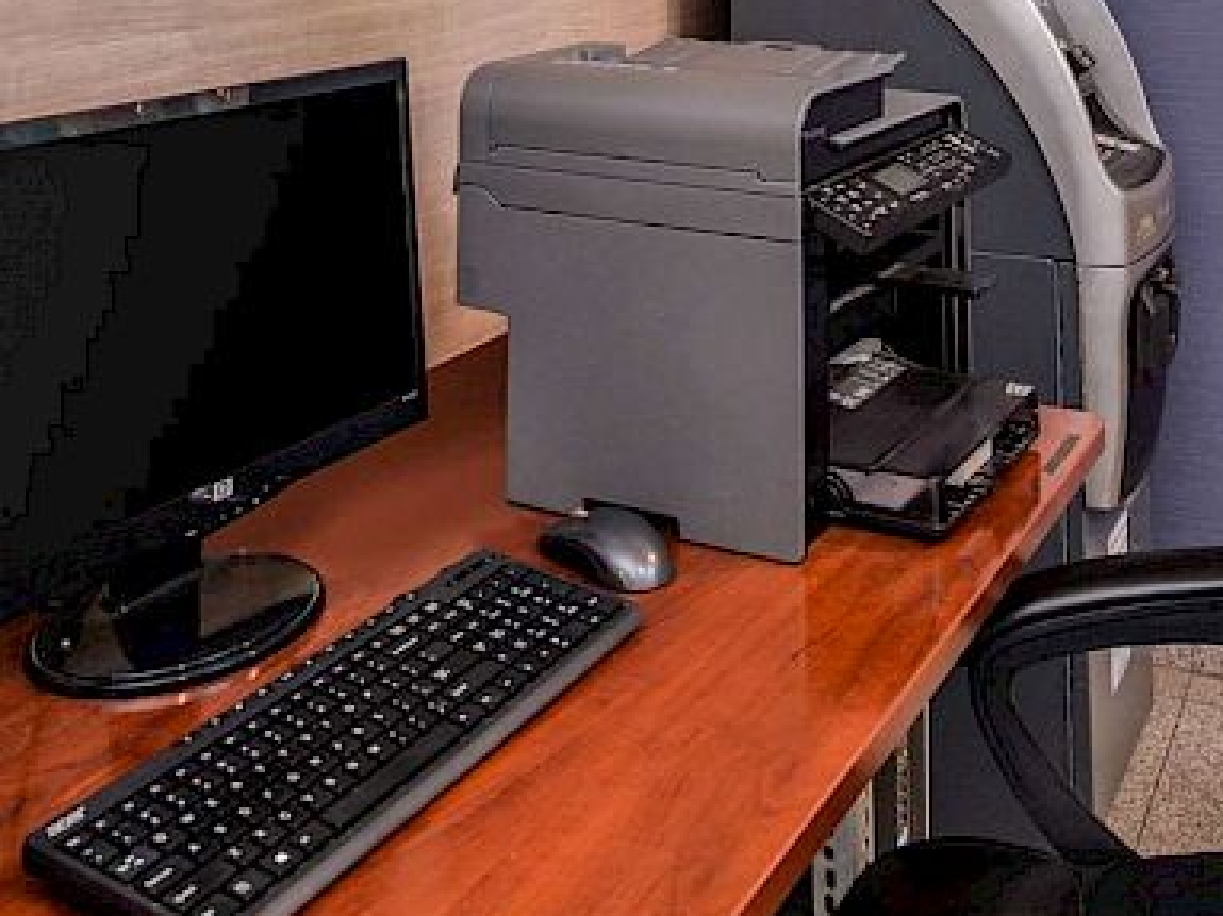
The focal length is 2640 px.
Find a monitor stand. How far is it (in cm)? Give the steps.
Location: (174, 623)
Endpoints: (27, 662), (320, 582)
Size in pixels = sqrt((320 - 27)^2 + (662 - 582)^2) = 304 px
Real size: about 21.0 cm
Depth = focal length * real size / size in pixels = 2640 * 21.0 / 304 = 182.4 cm
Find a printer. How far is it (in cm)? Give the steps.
Location: (732, 288)
Endpoints: (464, 90), (994, 473)
Size in pixels = sqrt((994 - 464)^2 + (473 - 90)^2) = 654 px
Real size: about 49.0 cm
Depth = focal length * real size / size in pixels = 2640 * 49.0 / 654 = 197.8 cm
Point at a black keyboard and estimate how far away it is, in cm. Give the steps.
Location: (324, 758)
Endpoints: (87, 904), (592, 592)
Size in pixels = sqrt((592 - 87)^2 + (904 - 592)^2) = 594 px
Real size: about 36.6 cm
Depth = focal length * real size / size in pixels = 2640 * 36.6 / 594 = 162.7 cm
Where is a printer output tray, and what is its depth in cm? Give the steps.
Location: (924, 448)
Endpoints: (828, 493), (1036, 397)
Size in pixels = sqrt((1036 - 828)^2 + (493 - 397)^2) = 229 px
Real size: about 17.7 cm
Depth = focal length * real size / size in pixels = 2640 * 17.7 / 229 = 204.1 cm
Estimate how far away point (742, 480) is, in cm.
195.4
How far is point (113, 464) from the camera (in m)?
1.744
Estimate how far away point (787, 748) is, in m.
1.703
